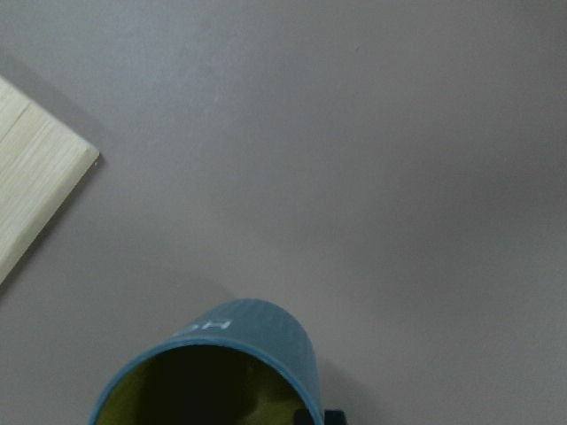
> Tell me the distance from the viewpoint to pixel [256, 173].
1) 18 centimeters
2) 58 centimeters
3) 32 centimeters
3)
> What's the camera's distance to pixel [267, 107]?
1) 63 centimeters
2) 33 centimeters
2)
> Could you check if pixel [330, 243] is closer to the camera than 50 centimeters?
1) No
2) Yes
2)
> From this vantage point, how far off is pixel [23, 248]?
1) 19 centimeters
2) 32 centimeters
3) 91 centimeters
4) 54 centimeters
2)
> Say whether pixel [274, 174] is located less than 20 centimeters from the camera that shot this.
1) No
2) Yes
1)
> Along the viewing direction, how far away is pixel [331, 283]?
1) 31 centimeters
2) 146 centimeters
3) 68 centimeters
1)
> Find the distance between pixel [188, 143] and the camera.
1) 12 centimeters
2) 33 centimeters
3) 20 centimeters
2)
